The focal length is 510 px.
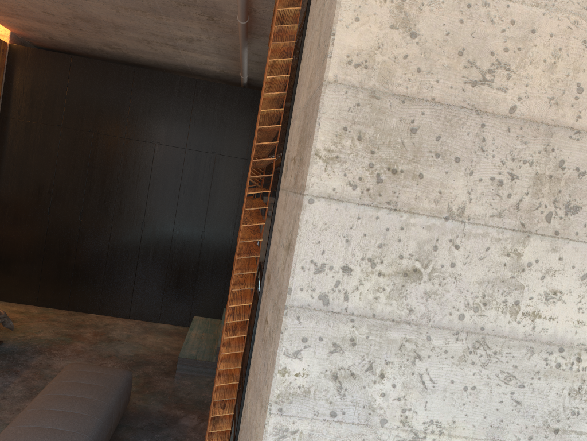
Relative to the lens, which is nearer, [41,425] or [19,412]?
[41,425]

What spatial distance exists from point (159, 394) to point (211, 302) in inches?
80.8

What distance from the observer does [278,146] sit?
80.5 inches

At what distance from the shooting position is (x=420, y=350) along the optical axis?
0.94m

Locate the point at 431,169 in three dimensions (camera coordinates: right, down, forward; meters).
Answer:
(0.25, -0.09, 0.91)

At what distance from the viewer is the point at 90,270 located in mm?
6163

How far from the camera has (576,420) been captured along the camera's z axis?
98cm

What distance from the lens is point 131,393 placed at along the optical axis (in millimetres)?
4256

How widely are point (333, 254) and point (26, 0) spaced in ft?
15.7

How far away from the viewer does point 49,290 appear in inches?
242

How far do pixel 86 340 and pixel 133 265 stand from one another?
116 cm

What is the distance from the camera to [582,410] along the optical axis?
3.21 ft

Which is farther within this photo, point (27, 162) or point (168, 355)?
point (27, 162)

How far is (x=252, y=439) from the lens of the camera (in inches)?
44.1

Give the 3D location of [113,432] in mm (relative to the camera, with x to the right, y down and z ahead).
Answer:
(-1208, 1420, 3417)

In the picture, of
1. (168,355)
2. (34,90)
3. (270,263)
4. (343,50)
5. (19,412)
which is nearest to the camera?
(343,50)

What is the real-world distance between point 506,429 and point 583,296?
11.5 inches

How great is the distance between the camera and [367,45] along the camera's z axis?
89cm

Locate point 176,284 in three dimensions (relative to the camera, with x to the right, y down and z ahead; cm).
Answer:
(-144, 79, 627)

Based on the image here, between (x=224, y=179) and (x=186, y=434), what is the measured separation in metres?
3.24

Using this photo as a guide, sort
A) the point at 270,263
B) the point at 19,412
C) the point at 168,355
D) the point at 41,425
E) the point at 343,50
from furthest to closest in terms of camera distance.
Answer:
the point at 168,355 → the point at 19,412 → the point at 41,425 → the point at 270,263 → the point at 343,50

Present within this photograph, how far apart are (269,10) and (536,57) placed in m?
3.11

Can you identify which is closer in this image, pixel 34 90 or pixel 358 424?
pixel 358 424
